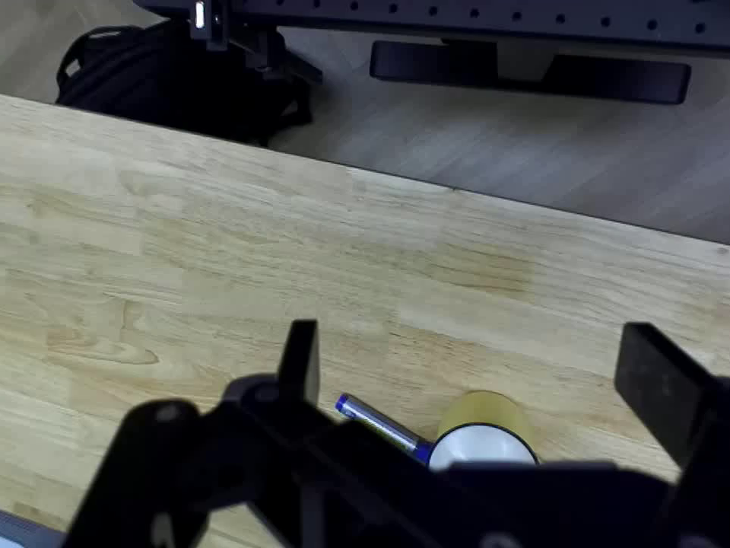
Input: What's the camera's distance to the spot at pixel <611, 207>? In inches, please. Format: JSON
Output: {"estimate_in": 48.1}
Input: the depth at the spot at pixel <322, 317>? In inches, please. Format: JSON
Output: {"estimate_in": 22.3}
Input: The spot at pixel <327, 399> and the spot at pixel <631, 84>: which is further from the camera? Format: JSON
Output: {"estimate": "spot at pixel <631, 84>"}
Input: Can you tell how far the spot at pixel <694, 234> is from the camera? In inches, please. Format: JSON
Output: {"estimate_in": 46.9}
